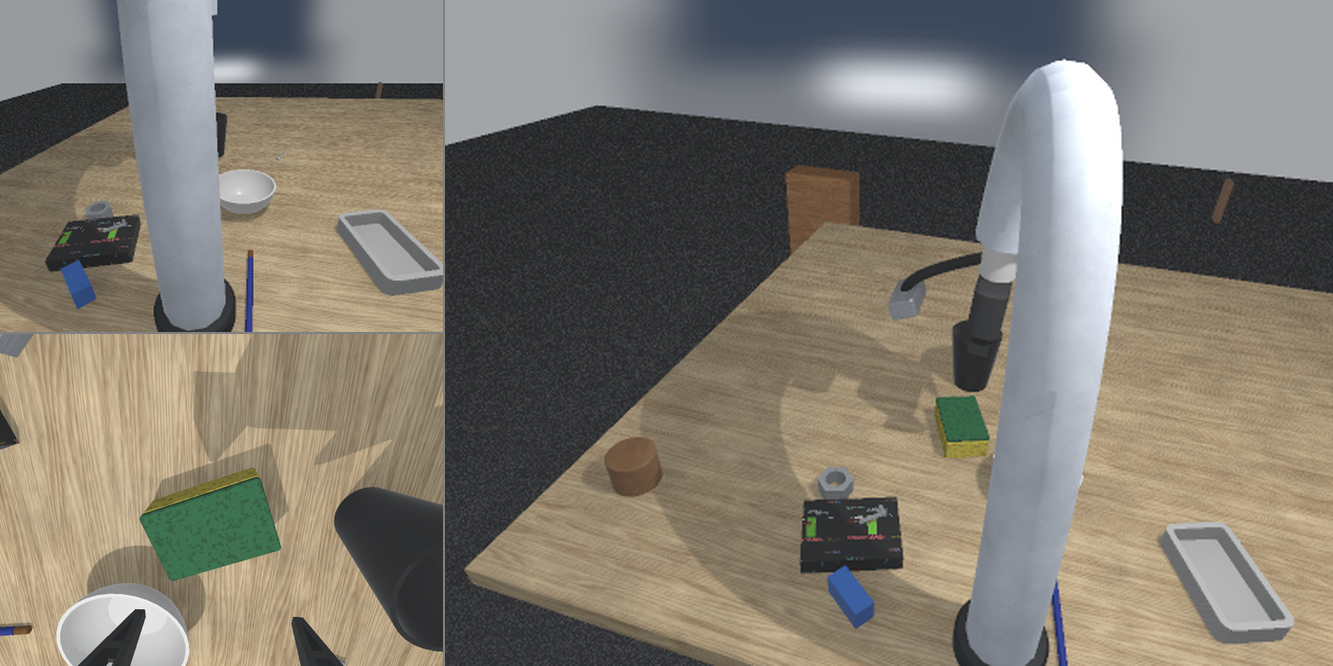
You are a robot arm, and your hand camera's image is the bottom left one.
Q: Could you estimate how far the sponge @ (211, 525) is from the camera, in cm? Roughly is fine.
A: Its depth is about 17cm.
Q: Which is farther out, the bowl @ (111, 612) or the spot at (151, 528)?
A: The bowl @ (111, 612) is the farther one.
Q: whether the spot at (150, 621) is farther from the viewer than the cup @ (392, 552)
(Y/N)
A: Y
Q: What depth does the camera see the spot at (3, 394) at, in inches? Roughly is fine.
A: Somewhere near 7in.
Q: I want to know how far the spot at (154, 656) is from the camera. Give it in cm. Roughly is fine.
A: Maybe 24cm.
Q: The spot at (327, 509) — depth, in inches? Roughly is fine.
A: The camera is 8in from the spot at (327, 509).
